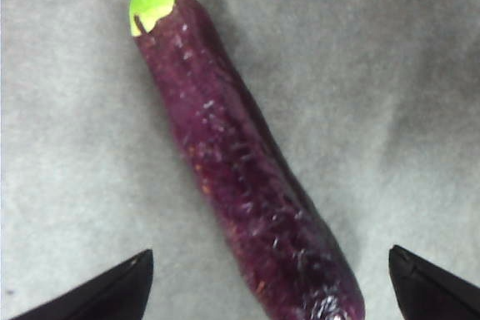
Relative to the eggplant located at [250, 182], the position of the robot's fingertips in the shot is lower.
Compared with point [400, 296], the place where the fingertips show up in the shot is higher.
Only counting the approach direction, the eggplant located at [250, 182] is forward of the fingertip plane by 1.9 cm.
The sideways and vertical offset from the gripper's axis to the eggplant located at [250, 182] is 0.8 cm to the left and 2.2 cm up.
